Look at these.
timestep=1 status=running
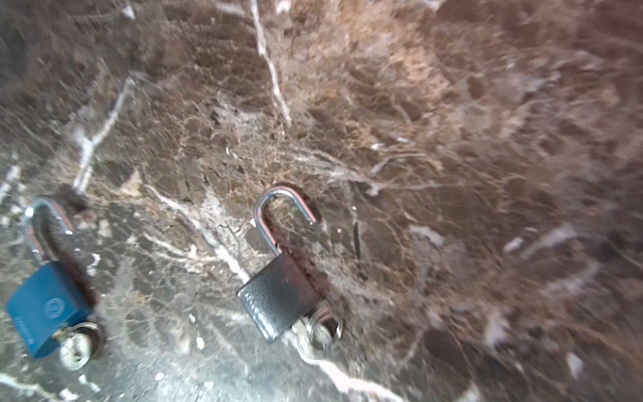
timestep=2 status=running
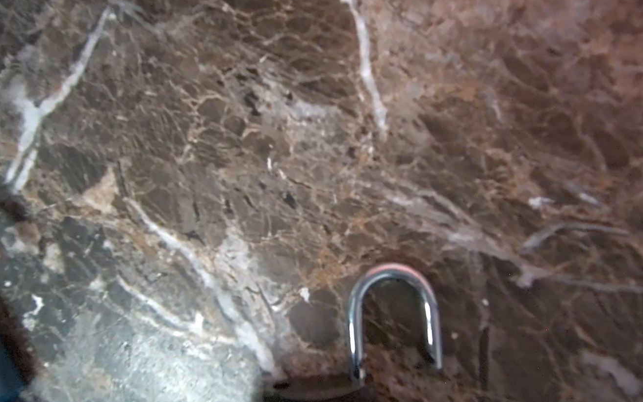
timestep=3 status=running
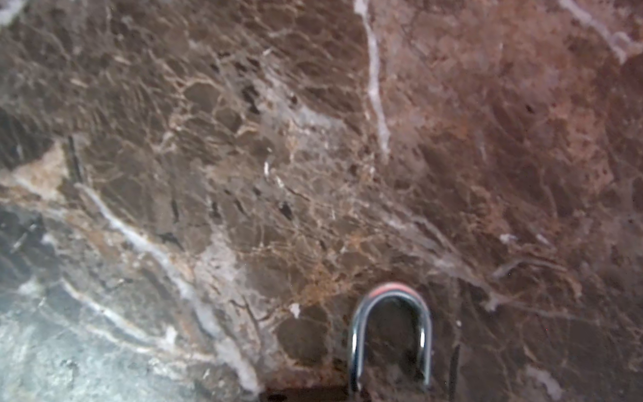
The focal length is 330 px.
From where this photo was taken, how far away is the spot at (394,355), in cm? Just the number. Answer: 9.9
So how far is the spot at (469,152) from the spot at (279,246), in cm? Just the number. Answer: 6.6
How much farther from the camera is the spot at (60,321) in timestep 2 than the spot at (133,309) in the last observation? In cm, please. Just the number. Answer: 2.1
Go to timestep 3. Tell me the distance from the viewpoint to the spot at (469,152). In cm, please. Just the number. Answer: 10.8
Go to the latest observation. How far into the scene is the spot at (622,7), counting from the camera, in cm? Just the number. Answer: 12.0
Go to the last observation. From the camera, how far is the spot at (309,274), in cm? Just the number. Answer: 9.8
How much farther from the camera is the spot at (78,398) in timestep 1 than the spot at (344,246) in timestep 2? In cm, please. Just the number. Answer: 6.9
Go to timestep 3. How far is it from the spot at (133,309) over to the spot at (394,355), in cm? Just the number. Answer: 7.9
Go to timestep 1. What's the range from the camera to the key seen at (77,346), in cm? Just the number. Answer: 16.8
